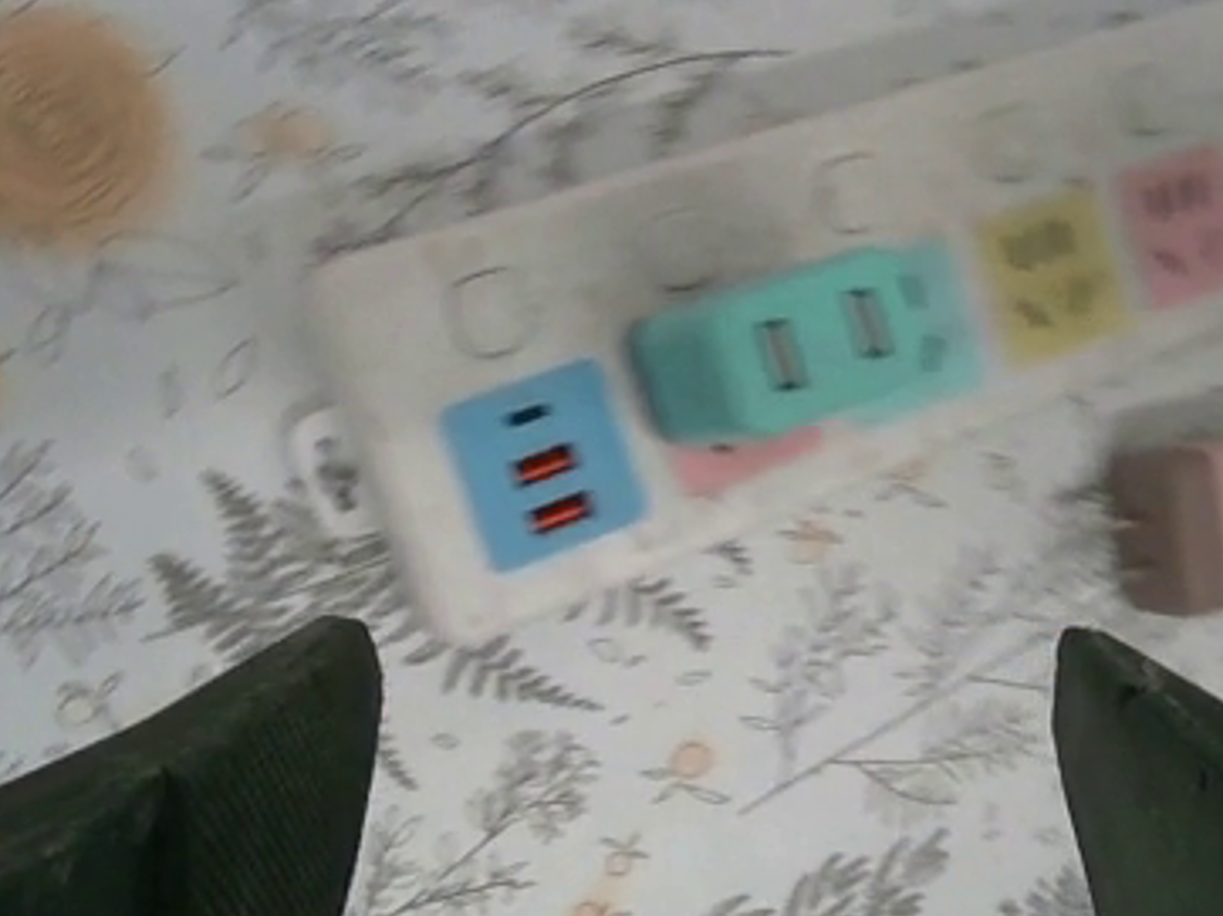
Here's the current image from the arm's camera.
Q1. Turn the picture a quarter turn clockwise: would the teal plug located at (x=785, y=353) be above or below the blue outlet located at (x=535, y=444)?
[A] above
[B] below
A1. B

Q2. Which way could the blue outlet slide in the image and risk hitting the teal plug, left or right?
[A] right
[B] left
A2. A

